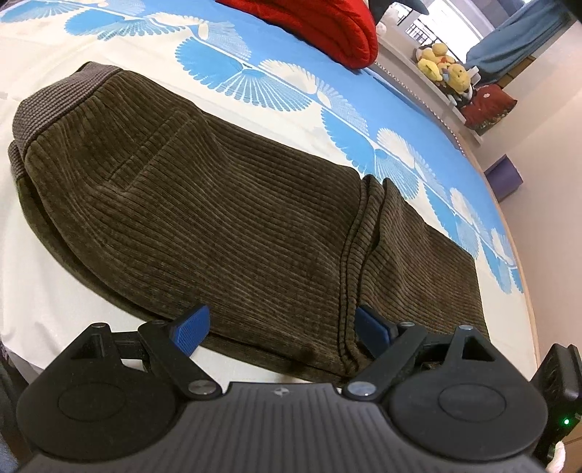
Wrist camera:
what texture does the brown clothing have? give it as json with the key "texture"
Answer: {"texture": "ribbed"}
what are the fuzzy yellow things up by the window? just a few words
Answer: stuffed toys
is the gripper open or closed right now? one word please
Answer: open
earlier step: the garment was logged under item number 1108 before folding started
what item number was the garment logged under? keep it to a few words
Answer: item number 1108
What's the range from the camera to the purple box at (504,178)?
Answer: Around 114.1 cm
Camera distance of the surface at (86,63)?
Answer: Around 16.4 cm
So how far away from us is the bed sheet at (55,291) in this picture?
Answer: Around 14.2 cm
